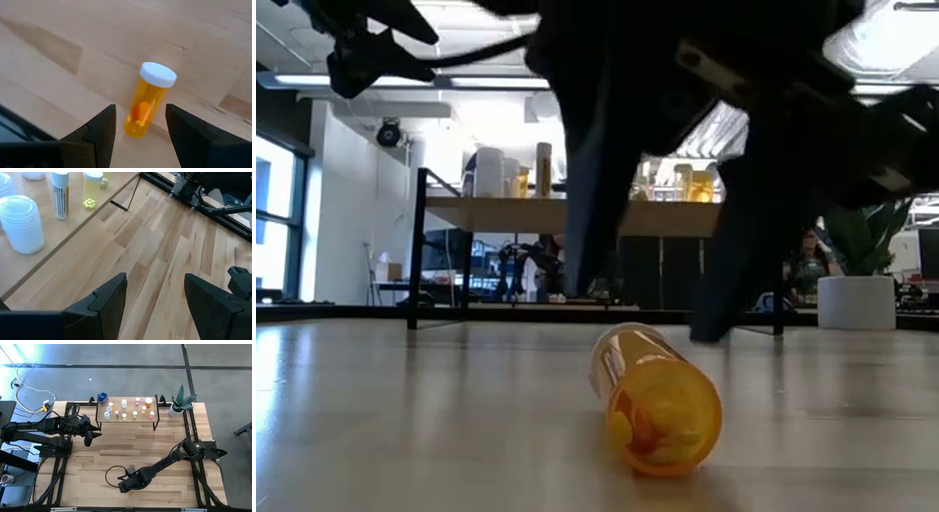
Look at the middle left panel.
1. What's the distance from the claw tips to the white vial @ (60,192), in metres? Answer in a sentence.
Distance from the claw tips to the white vial @ (60,192) is estimated at 0.170 metres.
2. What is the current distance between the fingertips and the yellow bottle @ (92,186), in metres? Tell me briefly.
The yellow bottle @ (92,186) lies roughly 0.197 metres from the fingertips.
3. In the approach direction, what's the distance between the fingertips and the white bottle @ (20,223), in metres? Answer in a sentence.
The along-axis distance from the fingertips to the white bottle @ (20,223) works out to 0.051 metres.
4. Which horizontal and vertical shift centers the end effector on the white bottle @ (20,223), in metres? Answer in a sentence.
Aiming the tool tip at the white bottle @ (20,223) without moving forward requires 0.127 metres to the left and 0.031 metres up.
